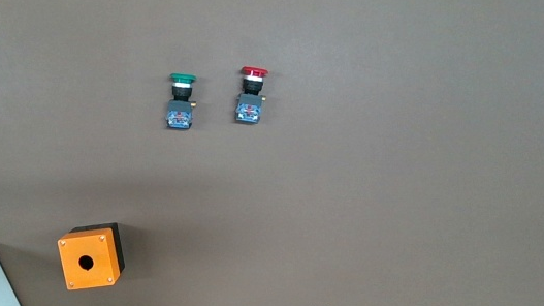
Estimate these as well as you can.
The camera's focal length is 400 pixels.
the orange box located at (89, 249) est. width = 8.5 centimetres
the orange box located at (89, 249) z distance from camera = 57.6 centimetres
